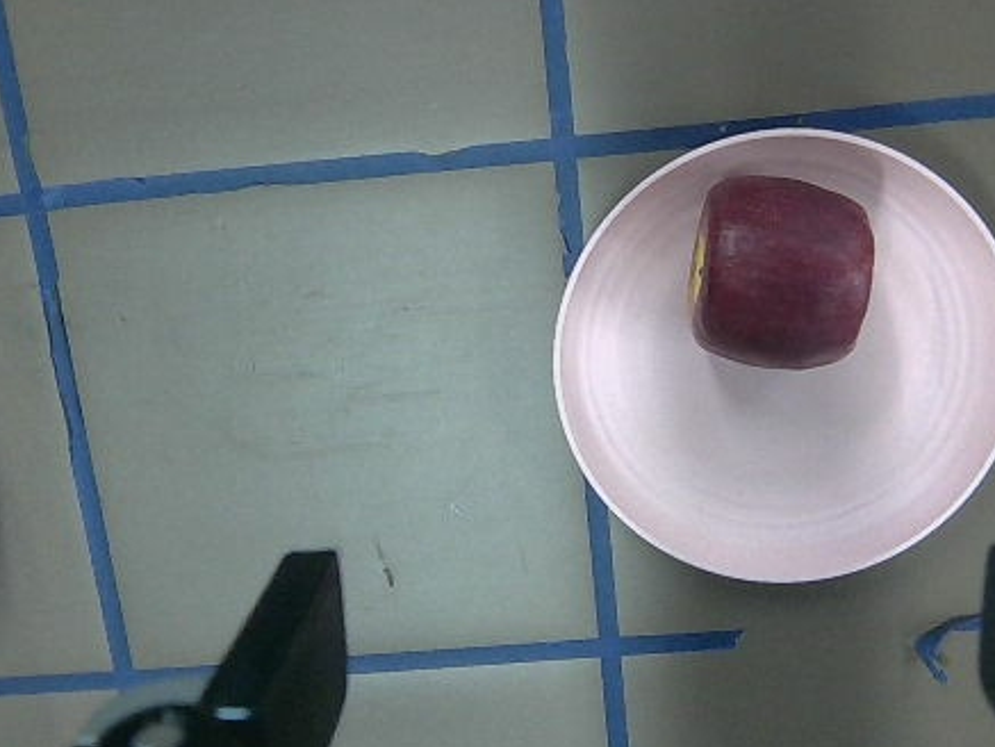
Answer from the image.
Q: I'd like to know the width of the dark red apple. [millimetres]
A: 66 mm
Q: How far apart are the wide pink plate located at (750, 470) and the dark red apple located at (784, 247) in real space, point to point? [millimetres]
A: 131 mm
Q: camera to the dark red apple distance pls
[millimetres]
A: 391 mm
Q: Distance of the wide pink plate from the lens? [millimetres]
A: 481 mm
